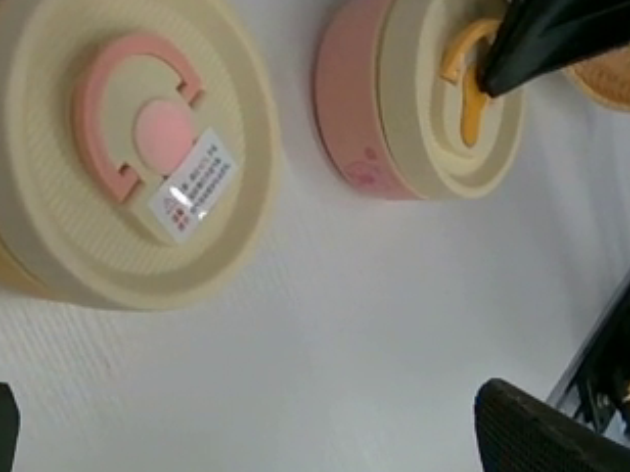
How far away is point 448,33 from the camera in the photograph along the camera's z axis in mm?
414

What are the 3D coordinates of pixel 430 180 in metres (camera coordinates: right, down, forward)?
(0.057, -0.027, 0.411)

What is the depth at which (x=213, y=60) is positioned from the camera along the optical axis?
287 mm

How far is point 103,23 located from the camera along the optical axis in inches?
9.81

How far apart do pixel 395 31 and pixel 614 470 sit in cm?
32.1

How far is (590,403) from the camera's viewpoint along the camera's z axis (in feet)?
2.306

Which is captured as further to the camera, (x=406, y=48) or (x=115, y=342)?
(x=406, y=48)

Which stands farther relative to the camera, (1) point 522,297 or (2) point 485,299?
(1) point 522,297

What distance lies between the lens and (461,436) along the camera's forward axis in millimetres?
546

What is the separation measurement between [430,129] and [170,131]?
17.7cm

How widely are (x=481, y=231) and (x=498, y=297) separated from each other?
0.175ft

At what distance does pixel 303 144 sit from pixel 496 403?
11.50 inches

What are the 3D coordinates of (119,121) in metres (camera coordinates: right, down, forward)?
(-0.061, -0.036, 0.249)

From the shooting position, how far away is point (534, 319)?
63.3 cm

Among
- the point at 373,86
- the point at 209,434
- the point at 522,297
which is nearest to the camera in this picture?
the point at 209,434

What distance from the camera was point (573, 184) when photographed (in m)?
0.688

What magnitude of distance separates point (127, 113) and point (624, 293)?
25.30 inches

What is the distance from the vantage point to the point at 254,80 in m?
0.298

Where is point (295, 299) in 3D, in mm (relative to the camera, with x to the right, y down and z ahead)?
(-11, 33, 413)

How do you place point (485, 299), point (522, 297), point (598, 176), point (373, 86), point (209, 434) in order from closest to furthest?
point (209, 434) → point (373, 86) → point (485, 299) → point (522, 297) → point (598, 176)

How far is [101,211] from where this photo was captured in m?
0.250

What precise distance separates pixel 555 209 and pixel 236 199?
426mm

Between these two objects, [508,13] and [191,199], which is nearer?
[191,199]
